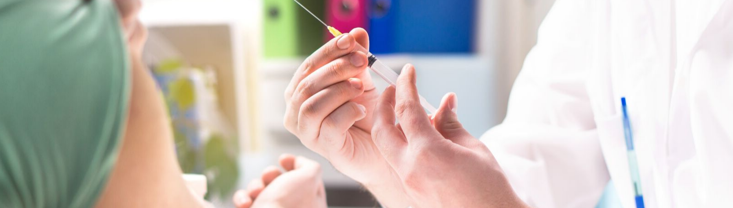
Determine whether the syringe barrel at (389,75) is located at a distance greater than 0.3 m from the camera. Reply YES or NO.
YES

